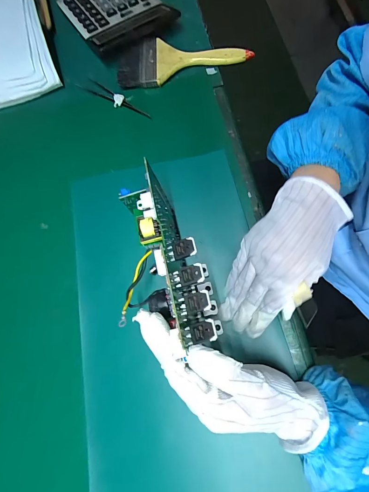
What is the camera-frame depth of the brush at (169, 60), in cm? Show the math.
Edges: (122, 89), (252, 50)
True size across the view ≈ 21.2 cm
Apparent size = √((252 − 122)² + (89 − 50)²) = 136 px
Focal length ≈ 270 px
Depth = focal length × true size / apparent size = 270 × 21.2 / 136 = 42.1 cm
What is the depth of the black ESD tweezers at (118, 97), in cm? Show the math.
Edges: (85, 87), (150, 119)
True size across the view ≈ 10.8 cm
Apparent size = √((150 − 85)² + (119 − 87)²) = 72 px
Depth = focal length × true size / apparent size = 270 × 10.8 / 72 = 40.5 cm
